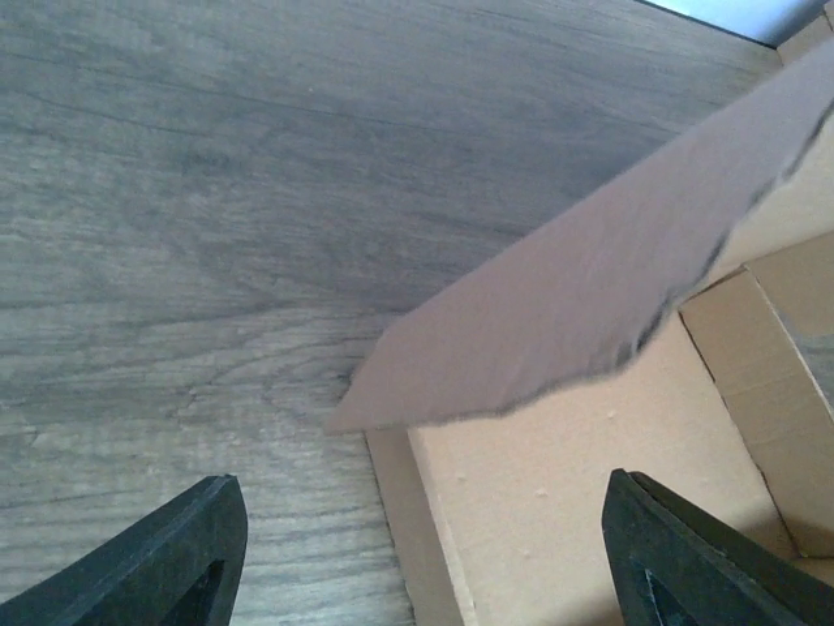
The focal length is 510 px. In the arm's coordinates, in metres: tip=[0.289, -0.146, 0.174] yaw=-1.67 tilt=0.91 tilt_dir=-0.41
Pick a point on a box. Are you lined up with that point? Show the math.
Box: pixel (644, 377)
Where the gripper would land if lowered straight down: (298, 526)
Error right in the image ≈ 0.222 m
Error up in the image ≈ 0.094 m
Image right, in the arm's axes = (cos(yaw), sin(yaw)) = (cos(-1.67), sin(-1.67)) = (-0.099, -0.995)
Image up, in the arm's axes = (-sin(yaw), cos(yaw)) = (0.995, -0.099)
Move = error right × image right + error up × image up = 0.222 × (-0.099, -0.995) + 0.094 × (0.995, -0.099) = (0.072, -0.230) m
New position = tip + move = (0.289, -0.146) + (0.072, -0.230) = (0.361, -0.376) m
Distance to move = √(0.072² + (-0.230)²) = 0.241 m
Lined up (within 0.02 m)? 0.241 ≥ 0.02, so no
